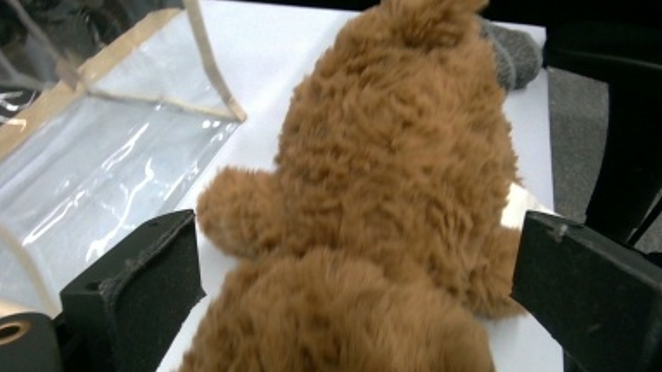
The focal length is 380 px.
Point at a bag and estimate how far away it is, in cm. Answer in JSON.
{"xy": [87, 168], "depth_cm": 35.7}
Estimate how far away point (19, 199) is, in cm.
33.6
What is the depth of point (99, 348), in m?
0.06
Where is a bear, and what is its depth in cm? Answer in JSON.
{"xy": [389, 168], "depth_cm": 14.7}
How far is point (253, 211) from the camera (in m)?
0.18
